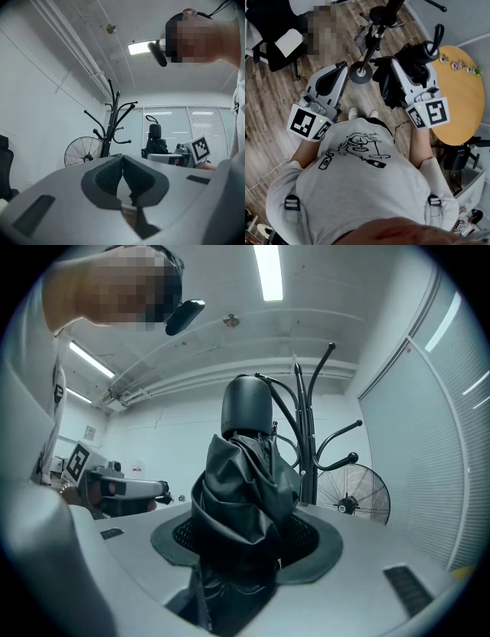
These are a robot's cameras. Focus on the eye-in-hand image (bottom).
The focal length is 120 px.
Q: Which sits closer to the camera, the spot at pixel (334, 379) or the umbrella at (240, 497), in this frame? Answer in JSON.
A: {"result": "umbrella at (240, 497)"}
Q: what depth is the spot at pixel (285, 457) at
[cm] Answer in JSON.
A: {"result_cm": 148.8}
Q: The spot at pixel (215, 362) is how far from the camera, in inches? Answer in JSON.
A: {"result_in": 79.1}
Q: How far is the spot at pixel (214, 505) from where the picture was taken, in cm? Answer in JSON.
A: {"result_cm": 6.9}
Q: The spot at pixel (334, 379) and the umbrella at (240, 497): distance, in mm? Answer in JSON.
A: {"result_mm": 2605}
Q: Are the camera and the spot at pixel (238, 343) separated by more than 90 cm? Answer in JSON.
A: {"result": true}
